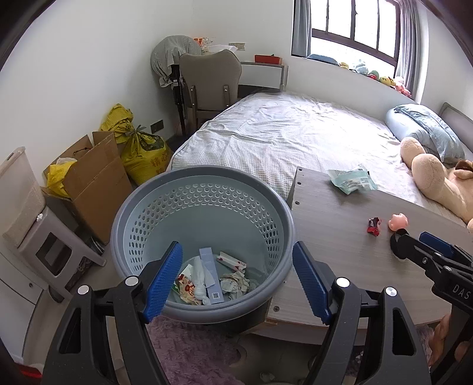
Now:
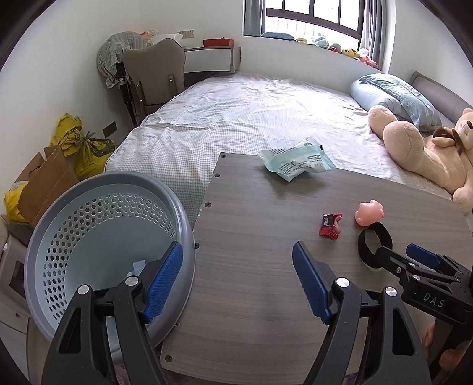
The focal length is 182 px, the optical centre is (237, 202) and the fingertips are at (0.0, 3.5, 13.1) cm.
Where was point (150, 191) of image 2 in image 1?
[250, 186]
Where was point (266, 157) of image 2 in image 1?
[332, 175]
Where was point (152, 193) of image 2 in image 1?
[252, 188]
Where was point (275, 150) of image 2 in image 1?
[338, 171]
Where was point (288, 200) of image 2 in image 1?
[347, 207]
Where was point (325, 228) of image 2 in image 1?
[371, 228]
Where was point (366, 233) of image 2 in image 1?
[395, 236]
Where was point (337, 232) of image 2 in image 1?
[378, 231]
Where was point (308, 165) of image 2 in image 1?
[361, 185]
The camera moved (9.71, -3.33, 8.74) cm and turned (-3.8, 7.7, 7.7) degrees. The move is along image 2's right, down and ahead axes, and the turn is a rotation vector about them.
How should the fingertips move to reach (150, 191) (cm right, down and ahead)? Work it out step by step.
In image 1: (250, 186)
Lens distortion: too large to triangulate
Depth ≈ 23.1 cm
Right of the camera ≈ -11.9 cm
Down from the camera ≈ -1.5 cm
From the fingertips = (right, down, depth) - fingertips = (-11.9, -1.5, 23.1) - (0.0, 3.5, 13.1) = (-11.9, -5.0, 10.0) cm
Between the fingers? no
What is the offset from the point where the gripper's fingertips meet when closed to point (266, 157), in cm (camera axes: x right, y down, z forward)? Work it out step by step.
In image 1: (332, 175)
Lens distortion: too large to triangulate
Depth ≈ 27.4 cm
Right of the camera ≈ 4.6 cm
Down from the camera ≈ -7.0 cm
From the fingertips = (right, down, depth) - fingertips = (4.6, -7.0, 27.4) - (0.0, 3.5, 13.1) = (4.6, -10.5, 14.3) cm
Between the fingers? no
